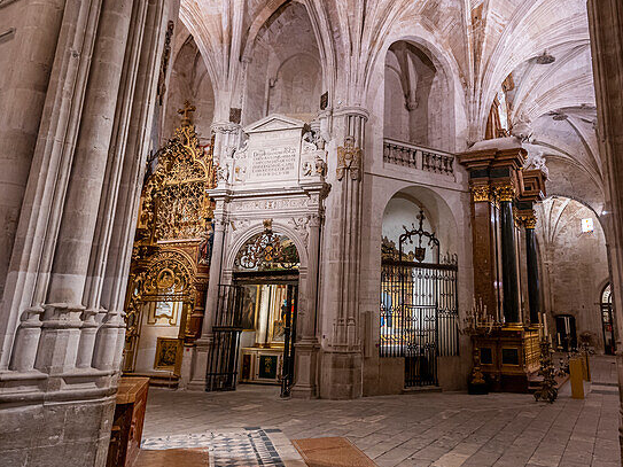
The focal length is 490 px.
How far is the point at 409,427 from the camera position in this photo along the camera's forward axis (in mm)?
7458

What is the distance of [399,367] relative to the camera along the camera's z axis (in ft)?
37.8

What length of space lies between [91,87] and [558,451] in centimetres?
671

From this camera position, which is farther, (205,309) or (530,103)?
(530,103)

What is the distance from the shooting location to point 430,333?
42.0ft

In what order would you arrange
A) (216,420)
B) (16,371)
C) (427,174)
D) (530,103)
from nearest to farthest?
1. (16,371)
2. (216,420)
3. (427,174)
4. (530,103)

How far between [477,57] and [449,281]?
6.51 metres

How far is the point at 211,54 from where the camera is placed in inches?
545

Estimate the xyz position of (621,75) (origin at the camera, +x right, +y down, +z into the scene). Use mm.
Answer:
(3085, -1569, 4276)

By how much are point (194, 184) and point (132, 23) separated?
8.02 m

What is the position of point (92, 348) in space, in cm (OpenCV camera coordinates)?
(-189, 99, 481)

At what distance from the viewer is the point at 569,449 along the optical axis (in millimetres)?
6017

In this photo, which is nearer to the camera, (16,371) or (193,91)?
(16,371)

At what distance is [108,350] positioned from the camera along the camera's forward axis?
4920 mm

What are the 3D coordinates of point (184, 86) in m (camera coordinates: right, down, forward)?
(-4.04, -4.95, 16.48)

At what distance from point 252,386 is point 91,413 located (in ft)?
28.5

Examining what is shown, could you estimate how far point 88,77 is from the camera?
5.01 metres

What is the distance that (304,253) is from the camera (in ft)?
38.6

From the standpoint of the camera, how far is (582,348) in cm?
2399

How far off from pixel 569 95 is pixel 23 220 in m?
18.6

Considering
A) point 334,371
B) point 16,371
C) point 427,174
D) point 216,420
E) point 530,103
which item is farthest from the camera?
point 530,103

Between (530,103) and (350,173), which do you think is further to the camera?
(530,103)

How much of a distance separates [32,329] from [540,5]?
13883 mm
